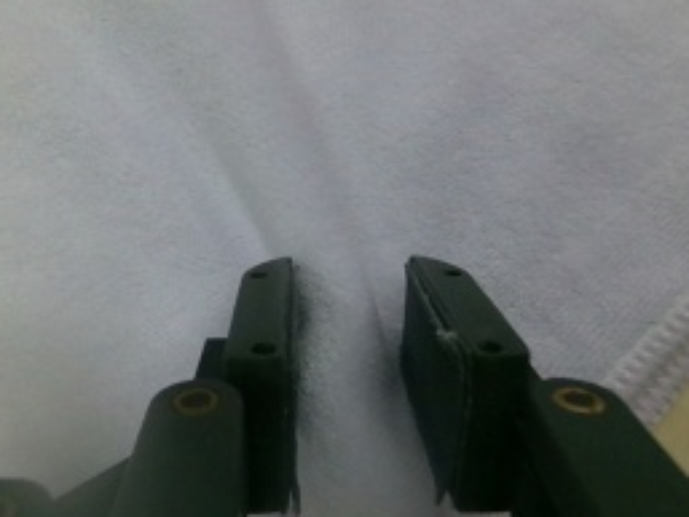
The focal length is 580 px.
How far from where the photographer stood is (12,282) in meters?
0.13

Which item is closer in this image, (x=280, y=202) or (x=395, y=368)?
(x=395, y=368)

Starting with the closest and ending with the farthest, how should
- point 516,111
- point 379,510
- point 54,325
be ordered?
point 379,510, point 54,325, point 516,111

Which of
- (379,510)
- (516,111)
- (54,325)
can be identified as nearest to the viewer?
(379,510)

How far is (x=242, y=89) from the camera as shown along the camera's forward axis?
159mm

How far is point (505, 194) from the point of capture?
0.450 ft

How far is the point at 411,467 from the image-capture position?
3.92 inches

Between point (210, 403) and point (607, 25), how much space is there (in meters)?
0.15

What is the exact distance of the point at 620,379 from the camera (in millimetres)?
105

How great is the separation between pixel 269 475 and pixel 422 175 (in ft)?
0.28

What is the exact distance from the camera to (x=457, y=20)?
6.62 inches

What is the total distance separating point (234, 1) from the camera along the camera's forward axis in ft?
0.56

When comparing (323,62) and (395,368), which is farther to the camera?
(323,62)

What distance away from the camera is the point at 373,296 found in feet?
0.40

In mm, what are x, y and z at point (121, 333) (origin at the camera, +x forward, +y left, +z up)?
(121, 48, -16)

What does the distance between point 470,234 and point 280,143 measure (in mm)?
53

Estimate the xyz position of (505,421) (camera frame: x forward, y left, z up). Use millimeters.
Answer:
(76, -20, -21)

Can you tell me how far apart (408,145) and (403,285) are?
0.04m

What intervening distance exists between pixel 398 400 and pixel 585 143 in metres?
0.08

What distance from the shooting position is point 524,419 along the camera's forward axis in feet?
0.24

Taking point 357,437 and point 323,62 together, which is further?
point 323,62

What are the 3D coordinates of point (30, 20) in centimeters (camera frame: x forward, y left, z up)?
(16.8, 9.4, 7.1)

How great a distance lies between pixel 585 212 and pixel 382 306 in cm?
5.0
